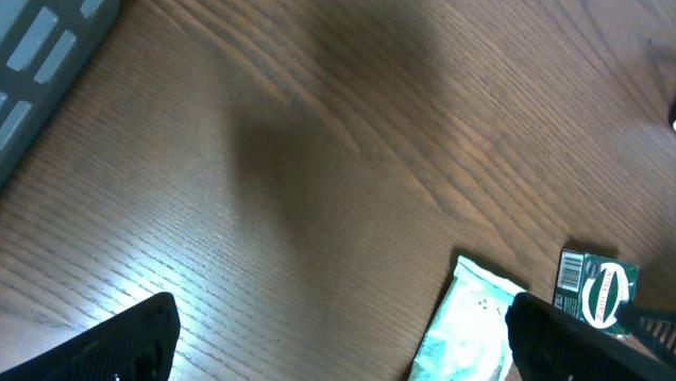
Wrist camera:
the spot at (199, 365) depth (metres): 0.218
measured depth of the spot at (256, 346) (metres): 0.227
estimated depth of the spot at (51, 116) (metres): 0.196
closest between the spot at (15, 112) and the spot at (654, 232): spot at (15, 112)
